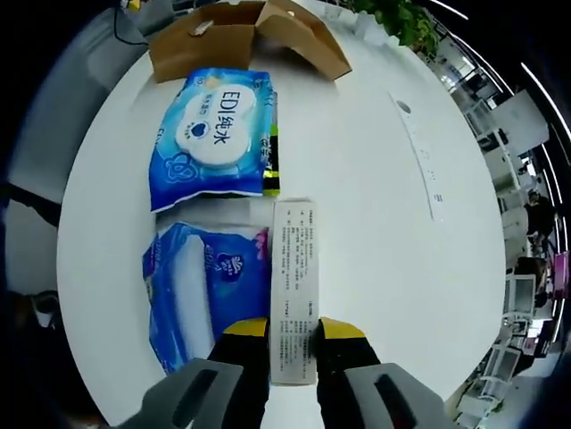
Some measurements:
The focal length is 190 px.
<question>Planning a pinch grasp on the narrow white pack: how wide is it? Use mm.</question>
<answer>28 mm</answer>
